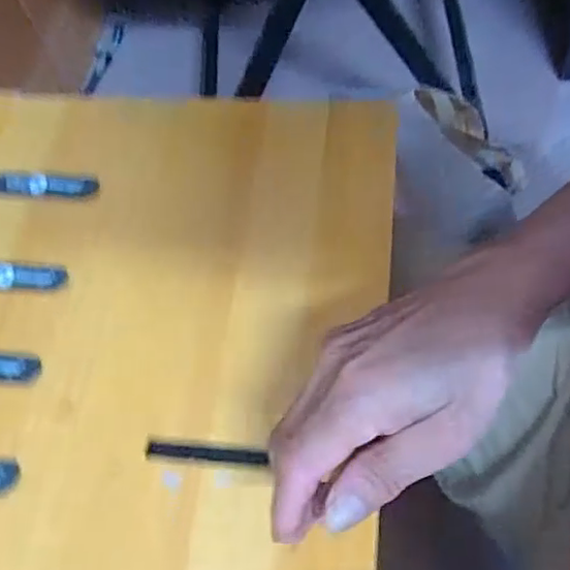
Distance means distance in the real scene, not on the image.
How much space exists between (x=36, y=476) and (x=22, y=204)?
0.196 meters

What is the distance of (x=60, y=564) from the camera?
36.2 cm

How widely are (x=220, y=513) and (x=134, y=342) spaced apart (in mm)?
118

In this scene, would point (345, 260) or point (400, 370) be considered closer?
point (400, 370)

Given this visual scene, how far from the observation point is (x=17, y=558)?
36.8 centimetres

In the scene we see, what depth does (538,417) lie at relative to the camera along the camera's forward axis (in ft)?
1.414

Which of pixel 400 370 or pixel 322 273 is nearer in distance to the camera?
pixel 400 370

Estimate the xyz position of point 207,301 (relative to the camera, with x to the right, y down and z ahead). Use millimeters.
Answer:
(-47, 9, 420)

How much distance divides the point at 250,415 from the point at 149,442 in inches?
2.31

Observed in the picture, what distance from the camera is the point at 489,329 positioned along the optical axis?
0.275 metres

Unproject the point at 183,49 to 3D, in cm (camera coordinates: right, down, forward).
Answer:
(-18.7, -44.9, 125.0)

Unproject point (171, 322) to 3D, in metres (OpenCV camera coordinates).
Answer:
(-0.068, 0.023, 0.418)

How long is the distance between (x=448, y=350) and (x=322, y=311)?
0.151 meters

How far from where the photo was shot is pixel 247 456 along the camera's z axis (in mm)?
373

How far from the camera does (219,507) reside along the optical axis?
361 mm

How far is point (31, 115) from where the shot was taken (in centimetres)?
50.4

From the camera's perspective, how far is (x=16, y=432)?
1.311 ft

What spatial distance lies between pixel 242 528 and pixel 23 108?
35.0cm

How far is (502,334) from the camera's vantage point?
10.74 inches

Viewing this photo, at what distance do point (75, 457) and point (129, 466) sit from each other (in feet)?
0.107
